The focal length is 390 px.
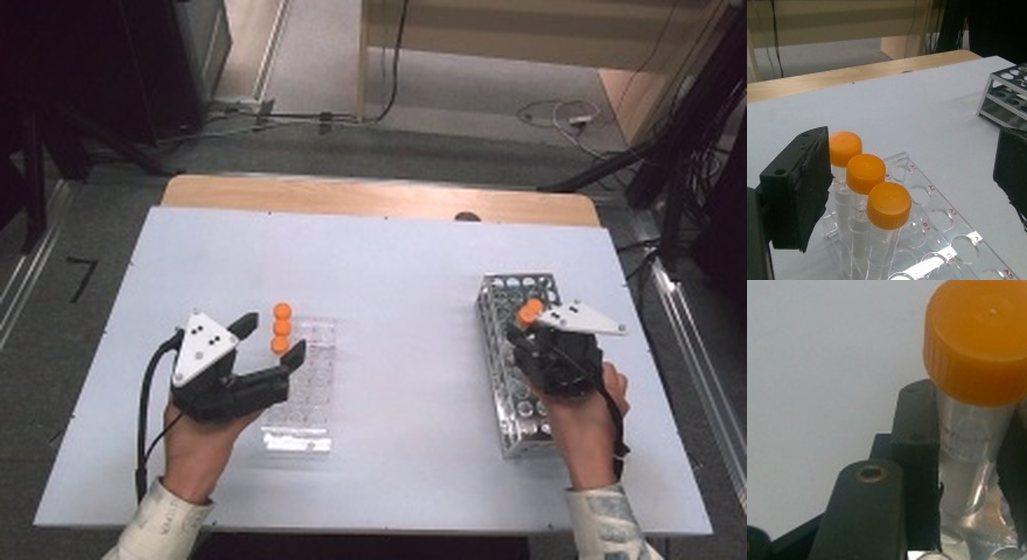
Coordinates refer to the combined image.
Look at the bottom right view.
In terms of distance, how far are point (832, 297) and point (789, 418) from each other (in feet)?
0.36

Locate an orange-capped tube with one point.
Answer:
(975,394)

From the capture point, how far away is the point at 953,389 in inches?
2.73

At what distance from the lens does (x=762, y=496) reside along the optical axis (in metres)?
0.21

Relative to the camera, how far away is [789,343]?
0.28m

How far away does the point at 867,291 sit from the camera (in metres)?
0.31

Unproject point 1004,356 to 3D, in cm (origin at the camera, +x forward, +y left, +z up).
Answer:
(6.0, -1.9, 1.0)

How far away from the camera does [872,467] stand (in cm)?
7.7

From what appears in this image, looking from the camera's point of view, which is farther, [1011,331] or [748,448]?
[748,448]

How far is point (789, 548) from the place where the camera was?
0.240 ft

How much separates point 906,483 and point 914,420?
0.047 ft

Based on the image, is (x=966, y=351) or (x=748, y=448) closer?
(x=966, y=351)

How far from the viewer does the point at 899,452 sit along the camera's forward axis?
7.8cm

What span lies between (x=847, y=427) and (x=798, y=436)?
1.10 inches

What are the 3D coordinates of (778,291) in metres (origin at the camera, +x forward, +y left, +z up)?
(0.306, 0.080, 0.096)

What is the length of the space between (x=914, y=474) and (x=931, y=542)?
1.6 cm

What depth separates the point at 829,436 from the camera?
23.5 centimetres

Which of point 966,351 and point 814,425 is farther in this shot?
point 814,425
